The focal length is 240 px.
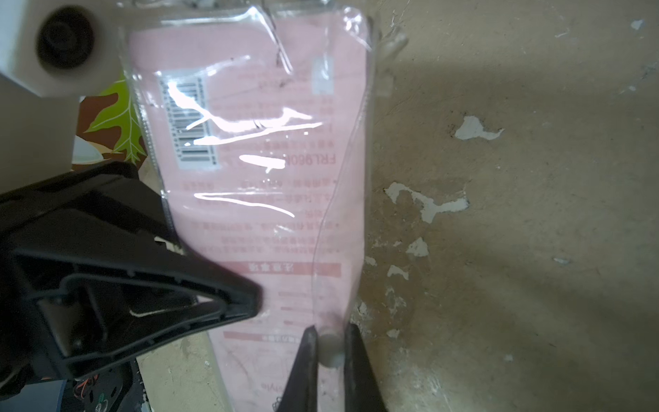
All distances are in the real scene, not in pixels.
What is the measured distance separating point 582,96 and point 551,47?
1.85 inches

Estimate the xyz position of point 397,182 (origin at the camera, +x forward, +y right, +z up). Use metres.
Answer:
(0.204, 0.058, 0.019)

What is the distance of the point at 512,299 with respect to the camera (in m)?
0.144

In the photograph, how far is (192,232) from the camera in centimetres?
9.6

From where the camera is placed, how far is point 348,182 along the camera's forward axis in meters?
0.083

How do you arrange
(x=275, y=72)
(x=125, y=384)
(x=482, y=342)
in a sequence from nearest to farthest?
1. (x=275, y=72)
2. (x=482, y=342)
3. (x=125, y=384)

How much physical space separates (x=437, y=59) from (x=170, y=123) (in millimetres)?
238

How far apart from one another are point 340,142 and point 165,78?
6.0 centimetres

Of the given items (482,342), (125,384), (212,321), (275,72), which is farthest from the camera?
(125,384)

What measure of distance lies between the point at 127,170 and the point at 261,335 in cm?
11.5

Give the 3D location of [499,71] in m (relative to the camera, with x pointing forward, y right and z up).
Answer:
(0.194, 0.137, 0.101)

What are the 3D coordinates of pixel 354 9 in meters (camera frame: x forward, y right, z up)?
(0.066, 0.007, 0.051)

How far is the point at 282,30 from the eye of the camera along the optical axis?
6.9 cm

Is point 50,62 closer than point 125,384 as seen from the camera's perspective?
Yes

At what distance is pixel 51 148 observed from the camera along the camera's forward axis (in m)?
0.097

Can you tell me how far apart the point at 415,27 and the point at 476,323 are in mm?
267

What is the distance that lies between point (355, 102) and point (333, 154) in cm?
1.6

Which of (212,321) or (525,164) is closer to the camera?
(212,321)

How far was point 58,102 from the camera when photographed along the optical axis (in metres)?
0.092

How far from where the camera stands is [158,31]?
0.073m

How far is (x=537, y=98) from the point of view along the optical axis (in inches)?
6.82

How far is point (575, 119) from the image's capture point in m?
0.158

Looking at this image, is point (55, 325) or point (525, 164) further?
point (525, 164)
